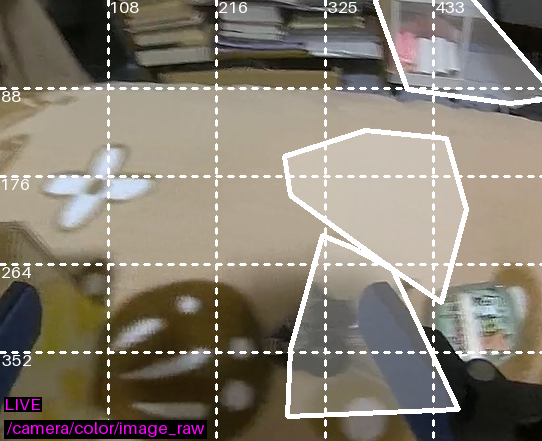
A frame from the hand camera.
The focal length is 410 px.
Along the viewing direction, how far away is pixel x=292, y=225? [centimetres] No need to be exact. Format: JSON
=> {"estimate_cm": 29}
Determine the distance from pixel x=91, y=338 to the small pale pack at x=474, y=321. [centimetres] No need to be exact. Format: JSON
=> {"estimate_cm": 23}
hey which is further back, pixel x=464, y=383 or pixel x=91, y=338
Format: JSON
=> {"estimate": "pixel x=91, y=338"}
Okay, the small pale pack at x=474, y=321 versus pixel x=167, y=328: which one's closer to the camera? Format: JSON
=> {"estimate": "small pale pack at x=474, y=321"}
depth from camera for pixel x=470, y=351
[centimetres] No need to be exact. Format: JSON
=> {"estimate_cm": 20}
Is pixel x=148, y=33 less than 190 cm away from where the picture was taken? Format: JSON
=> {"estimate": true}
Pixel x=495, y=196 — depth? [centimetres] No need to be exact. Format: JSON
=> {"estimate_cm": 28}
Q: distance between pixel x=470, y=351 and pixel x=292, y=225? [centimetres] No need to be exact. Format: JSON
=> {"estimate_cm": 15}
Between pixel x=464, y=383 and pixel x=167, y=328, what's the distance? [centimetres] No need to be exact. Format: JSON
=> {"estimate_cm": 20}
